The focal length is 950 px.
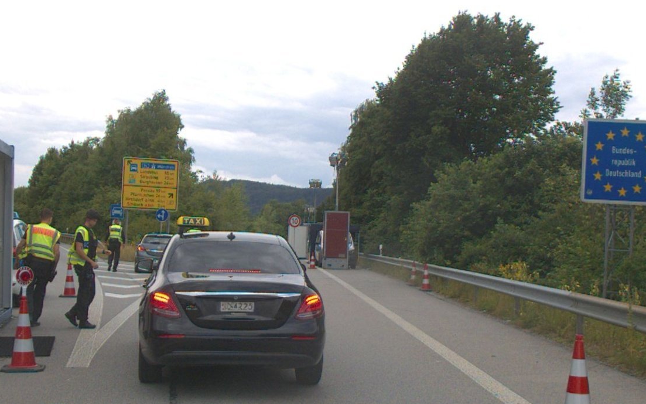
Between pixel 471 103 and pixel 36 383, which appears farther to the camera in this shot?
pixel 471 103

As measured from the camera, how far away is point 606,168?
709 inches

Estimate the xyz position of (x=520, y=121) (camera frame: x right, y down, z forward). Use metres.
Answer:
(9.34, -3.62, 45.56)

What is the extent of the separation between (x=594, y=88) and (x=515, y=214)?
30.6 ft

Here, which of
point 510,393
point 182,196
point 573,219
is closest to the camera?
point 510,393

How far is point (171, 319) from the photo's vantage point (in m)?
8.40

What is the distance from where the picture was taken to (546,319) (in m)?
16.1

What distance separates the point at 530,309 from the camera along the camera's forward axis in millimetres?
18225

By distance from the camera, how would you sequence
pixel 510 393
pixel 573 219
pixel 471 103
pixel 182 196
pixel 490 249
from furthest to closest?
pixel 182 196, pixel 471 103, pixel 490 249, pixel 573 219, pixel 510 393

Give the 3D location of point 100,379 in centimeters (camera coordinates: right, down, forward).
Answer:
(-230, 174, 961)

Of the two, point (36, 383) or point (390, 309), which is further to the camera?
point (390, 309)

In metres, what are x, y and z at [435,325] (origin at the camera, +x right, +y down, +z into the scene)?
(1.93, 2.02, 16.33)

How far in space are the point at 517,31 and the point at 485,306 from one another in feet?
96.5

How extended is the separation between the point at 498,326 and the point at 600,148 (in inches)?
156

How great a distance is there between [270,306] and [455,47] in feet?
129

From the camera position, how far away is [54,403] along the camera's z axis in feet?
26.6

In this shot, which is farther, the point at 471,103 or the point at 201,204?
the point at 201,204

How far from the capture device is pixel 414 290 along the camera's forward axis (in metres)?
27.7

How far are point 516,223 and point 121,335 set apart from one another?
1727 centimetres

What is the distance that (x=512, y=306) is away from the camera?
19352 millimetres

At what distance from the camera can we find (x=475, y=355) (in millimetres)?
12319

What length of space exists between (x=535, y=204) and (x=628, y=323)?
16421mm

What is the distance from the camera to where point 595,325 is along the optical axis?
1540 centimetres
